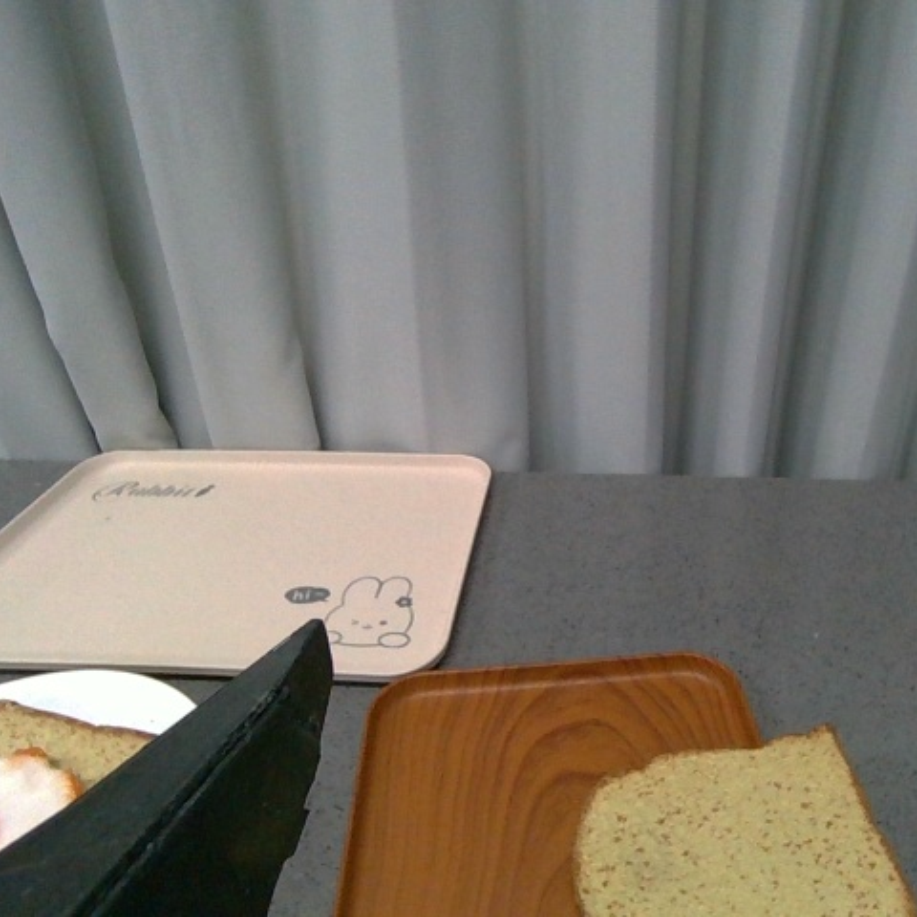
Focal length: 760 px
Prompt: Is the fried egg at a distance of less than 20 centimeters from the tips of the gripper fingers? Answer in JSON.
Response: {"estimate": false}

